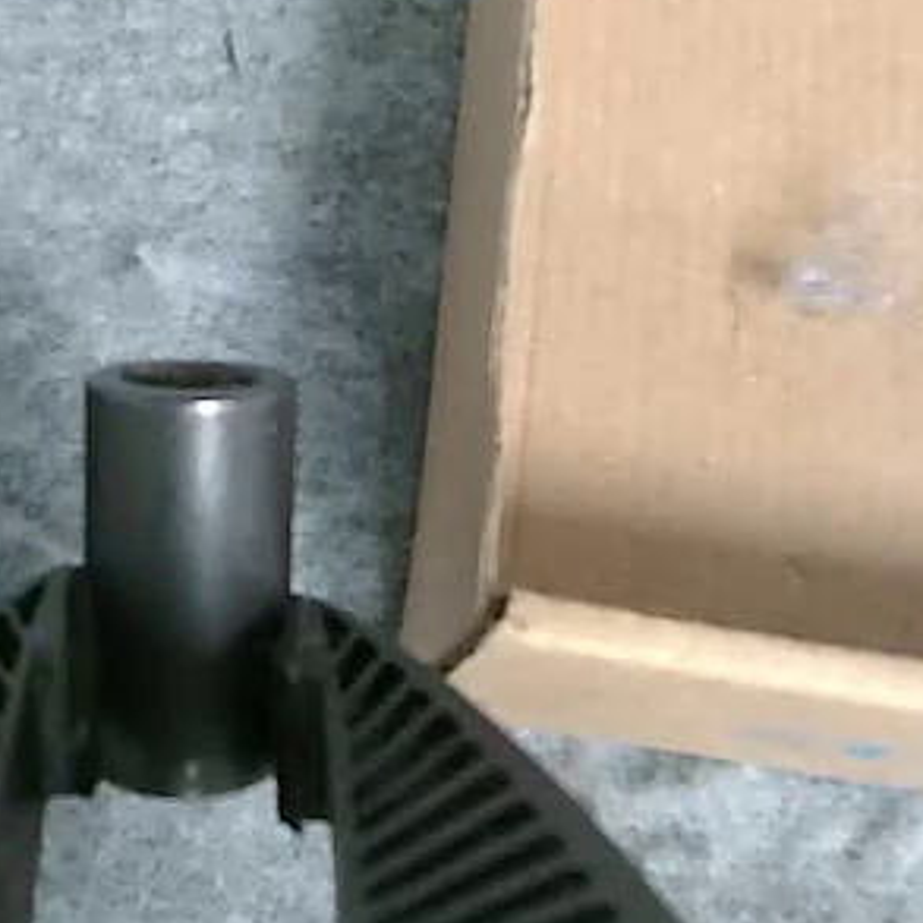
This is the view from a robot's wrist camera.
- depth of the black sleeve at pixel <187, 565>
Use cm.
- 12.2 cm.
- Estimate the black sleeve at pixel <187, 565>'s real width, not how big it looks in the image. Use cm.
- 1.7 cm.
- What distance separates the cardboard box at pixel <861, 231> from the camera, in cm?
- 20.1 cm.
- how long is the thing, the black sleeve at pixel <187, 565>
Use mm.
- 39 mm.
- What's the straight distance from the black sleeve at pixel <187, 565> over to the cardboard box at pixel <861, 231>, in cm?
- 12.5 cm.
